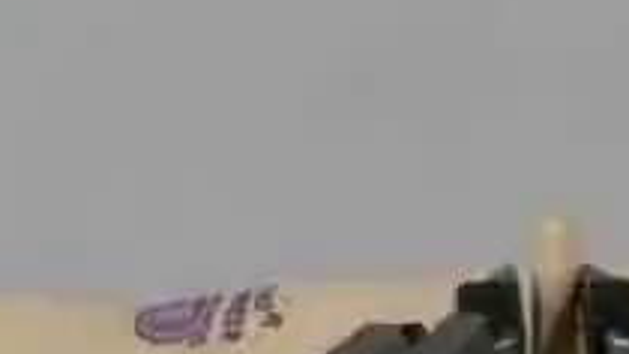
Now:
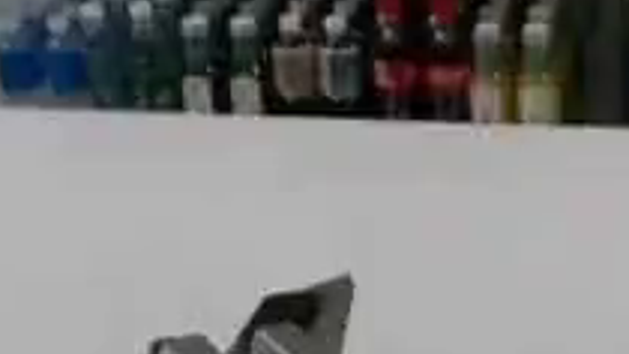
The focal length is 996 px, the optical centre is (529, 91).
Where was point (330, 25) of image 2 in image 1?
out of view
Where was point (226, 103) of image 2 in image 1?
out of view
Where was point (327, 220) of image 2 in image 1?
out of view
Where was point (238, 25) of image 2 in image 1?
out of view
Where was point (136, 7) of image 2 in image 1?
out of view
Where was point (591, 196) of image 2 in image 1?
out of view
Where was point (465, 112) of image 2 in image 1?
out of view
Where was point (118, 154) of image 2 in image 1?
out of view
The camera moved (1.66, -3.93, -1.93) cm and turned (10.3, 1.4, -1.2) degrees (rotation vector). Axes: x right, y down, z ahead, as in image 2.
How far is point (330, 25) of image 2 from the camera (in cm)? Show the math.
Match in image 1: out of view, so can't triangulate
Depth ≈ 142.5 cm
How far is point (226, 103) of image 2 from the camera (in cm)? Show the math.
Match in image 1: out of view, so can't triangulate
Depth ≈ 148.6 cm
